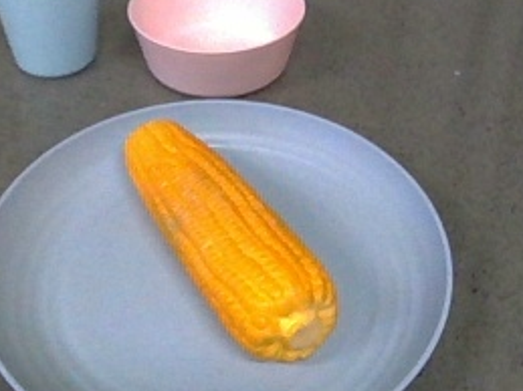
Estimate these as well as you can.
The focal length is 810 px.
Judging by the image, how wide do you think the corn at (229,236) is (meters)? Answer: 0.048
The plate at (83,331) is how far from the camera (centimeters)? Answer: 37.3
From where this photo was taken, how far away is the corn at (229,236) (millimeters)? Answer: 361
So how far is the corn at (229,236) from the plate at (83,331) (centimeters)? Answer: 8.3
